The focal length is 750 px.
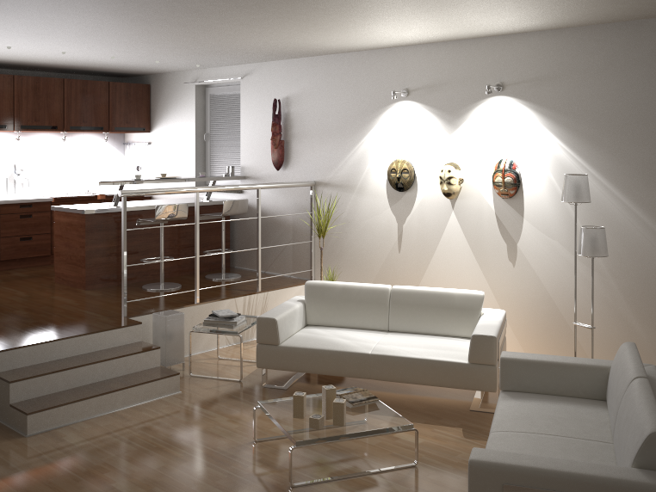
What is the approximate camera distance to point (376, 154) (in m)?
7.26

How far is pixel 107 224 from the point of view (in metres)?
7.51

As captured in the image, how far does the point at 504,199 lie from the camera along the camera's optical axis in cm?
639

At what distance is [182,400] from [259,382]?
2.25ft

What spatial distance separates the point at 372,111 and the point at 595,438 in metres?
4.07

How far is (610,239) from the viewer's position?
19.1 feet

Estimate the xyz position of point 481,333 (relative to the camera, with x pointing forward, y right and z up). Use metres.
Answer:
(5.33, 1.05, -0.59)

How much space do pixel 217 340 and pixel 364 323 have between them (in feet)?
4.57

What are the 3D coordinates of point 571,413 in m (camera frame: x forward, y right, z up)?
(4.32, 1.33, -0.91)

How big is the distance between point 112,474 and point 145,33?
135 inches

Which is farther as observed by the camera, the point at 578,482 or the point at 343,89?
the point at 343,89

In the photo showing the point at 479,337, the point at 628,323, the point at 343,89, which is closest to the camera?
the point at 479,337

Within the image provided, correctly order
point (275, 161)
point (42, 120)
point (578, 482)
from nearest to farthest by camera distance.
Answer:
point (578, 482) < point (275, 161) < point (42, 120)

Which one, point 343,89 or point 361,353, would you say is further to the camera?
point 343,89

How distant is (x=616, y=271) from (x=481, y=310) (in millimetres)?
1052

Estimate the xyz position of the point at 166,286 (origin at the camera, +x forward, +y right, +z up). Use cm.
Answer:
(751, -160, -40)

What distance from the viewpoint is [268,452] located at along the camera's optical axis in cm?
476

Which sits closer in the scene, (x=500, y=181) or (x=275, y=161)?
(x=500, y=181)

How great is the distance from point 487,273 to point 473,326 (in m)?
0.81

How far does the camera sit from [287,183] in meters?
7.55

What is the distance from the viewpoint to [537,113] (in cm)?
610

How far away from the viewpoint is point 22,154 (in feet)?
30.0

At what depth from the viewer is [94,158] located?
9865mm
